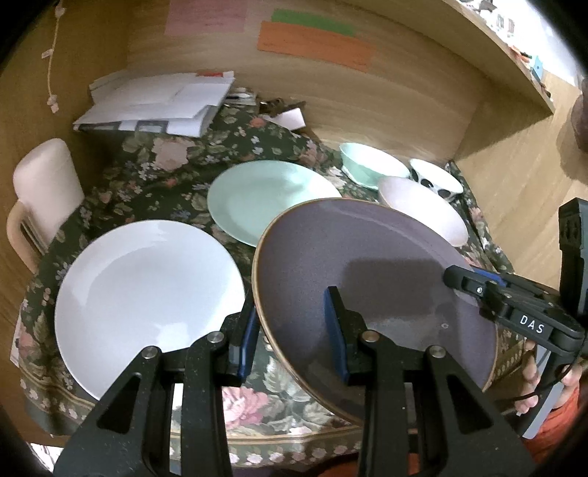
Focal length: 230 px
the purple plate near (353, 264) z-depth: 167 mm
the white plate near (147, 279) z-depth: 187 mm
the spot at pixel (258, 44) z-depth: 280 mm
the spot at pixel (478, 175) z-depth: 387 mm
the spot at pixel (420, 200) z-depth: 337 mm
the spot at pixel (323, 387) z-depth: 82 mm
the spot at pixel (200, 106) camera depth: 200 mm
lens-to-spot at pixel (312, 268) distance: 150 mm
